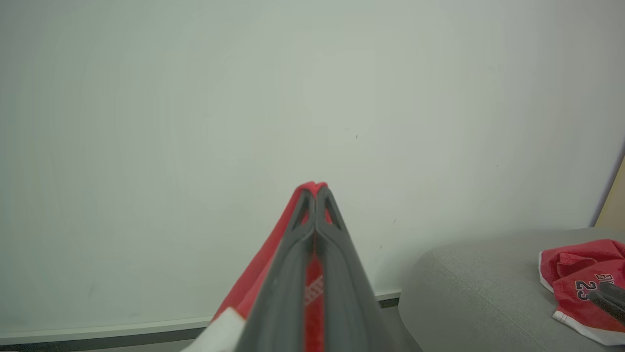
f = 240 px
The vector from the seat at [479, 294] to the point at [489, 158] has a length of 47.7cm.
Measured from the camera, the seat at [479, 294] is 49.9cm away.
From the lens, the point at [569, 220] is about 99.6cm away.
